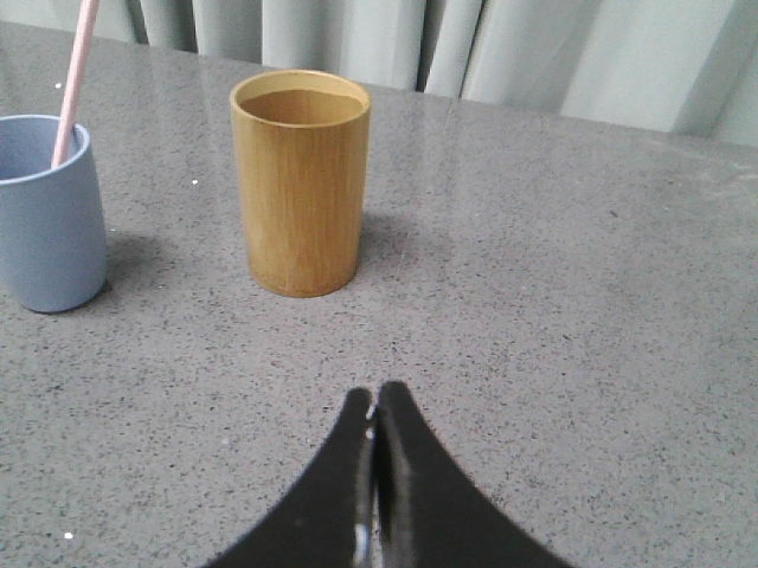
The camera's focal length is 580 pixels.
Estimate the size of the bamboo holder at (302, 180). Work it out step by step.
True size ≈ 14.7 cm
Edge pixels: (300, 70), (300, 297)
Size in pixels = 297 − 70 = 227 px
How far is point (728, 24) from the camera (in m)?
0.57
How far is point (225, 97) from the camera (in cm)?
62.7
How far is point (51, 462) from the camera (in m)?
0.29
